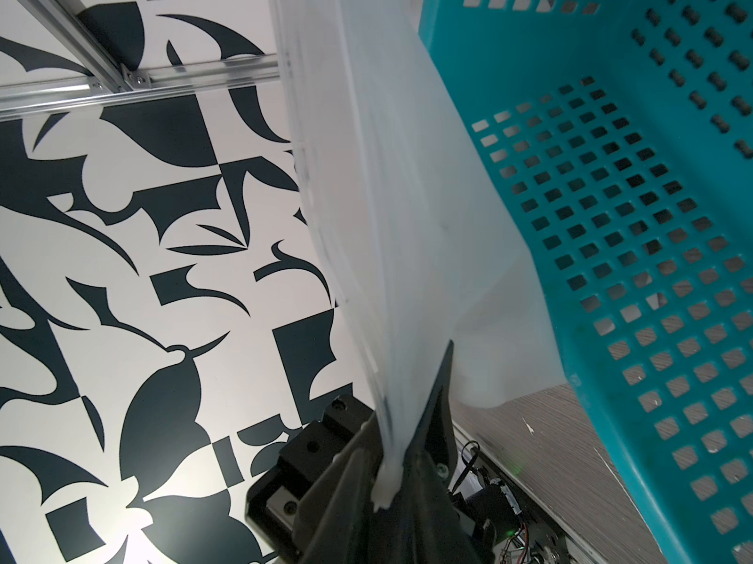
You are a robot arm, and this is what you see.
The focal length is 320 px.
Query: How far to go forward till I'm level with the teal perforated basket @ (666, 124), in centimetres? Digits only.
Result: 12.3
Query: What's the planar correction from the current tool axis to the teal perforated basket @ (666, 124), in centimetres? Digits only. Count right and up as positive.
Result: (14.1, 8.4)
